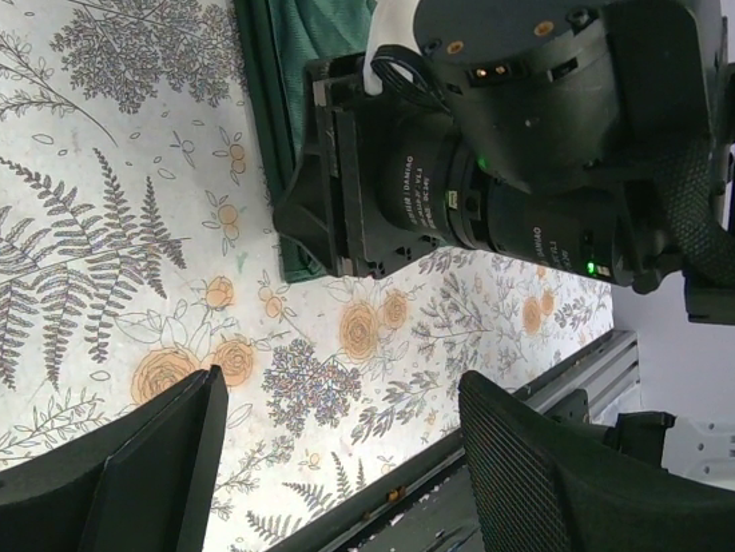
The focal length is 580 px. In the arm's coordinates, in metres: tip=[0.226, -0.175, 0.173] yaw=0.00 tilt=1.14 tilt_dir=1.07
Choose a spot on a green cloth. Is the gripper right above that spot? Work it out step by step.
Green cloth: at (321, 6)
Where the gripper would land: (81, 355)
Error right in the image ≈ 0.139 m
Error up in the image ≈ 0.220 m
Image right, in the arm's axes = (cos(yaw), sin(yaw)) = (cos(0.00), sin(0.00)) = (1.000, 0.000)
Image up, in the arm's axes = (-sin(yaw), cos(yaw)) = (0.000, 1.000)
Move = error right × image right + error up × image up = 0.139 × (1.000, 0.000) + 0.220 × (0.000, 1.000) = (0.139, 0.220) m
Goal = tip + move = (0.226, -0.175) + (0.139, 0.220) = (0.365, 0.045) m
Length of the move = √(0.139² + 0.220²) = 0.260 m
Lined up (within 0.02 m)? 0.260 ≥ 0.02, so no
